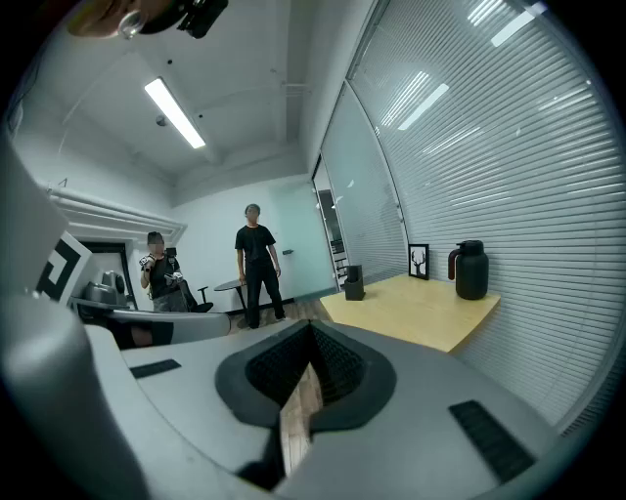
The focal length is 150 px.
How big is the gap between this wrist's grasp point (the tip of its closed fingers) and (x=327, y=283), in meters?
2.909

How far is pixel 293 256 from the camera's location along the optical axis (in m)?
2.831

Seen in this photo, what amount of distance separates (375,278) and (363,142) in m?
1.244

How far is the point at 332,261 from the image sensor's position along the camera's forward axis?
2933 mm

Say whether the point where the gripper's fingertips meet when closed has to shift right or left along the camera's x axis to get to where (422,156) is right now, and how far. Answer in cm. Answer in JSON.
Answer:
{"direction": "right", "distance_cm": 55.9}

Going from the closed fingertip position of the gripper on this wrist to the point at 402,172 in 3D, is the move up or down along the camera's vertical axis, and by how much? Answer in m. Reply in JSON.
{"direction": "up", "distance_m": 0.511}

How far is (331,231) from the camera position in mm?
3086

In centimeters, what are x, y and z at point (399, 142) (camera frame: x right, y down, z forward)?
(49.8, -62.6, 68.1)

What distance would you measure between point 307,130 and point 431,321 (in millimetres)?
2865

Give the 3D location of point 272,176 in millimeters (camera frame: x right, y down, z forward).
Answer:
(-858, -1494, 2789)

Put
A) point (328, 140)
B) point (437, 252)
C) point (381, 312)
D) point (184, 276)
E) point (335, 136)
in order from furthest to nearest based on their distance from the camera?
point (184, 276), point (328, 140), point (335, 136), point (437, 252), point (381, 312)

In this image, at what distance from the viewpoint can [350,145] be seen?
1.181 m

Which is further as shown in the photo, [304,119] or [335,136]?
[304,119]

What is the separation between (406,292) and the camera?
0.637 meters

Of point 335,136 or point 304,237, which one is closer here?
point 335,136

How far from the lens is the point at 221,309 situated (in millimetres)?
2664

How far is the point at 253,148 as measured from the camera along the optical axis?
2.749 metres

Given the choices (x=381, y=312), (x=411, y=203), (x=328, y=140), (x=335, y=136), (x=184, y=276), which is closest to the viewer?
(x=381, y=312)

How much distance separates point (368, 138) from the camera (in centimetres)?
92.5

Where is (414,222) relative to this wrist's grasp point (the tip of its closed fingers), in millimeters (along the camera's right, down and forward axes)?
(601, -213, 668)

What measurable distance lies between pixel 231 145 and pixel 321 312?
3730mm

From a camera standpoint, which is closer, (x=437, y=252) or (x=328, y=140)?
(x=437, y=252)

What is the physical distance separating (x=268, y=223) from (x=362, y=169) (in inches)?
82.42

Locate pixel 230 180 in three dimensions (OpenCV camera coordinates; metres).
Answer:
(-1.755, -1.442, 2.684)

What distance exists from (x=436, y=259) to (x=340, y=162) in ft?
4.387

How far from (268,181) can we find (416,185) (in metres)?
2.769

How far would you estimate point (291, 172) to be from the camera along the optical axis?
2.837 meters
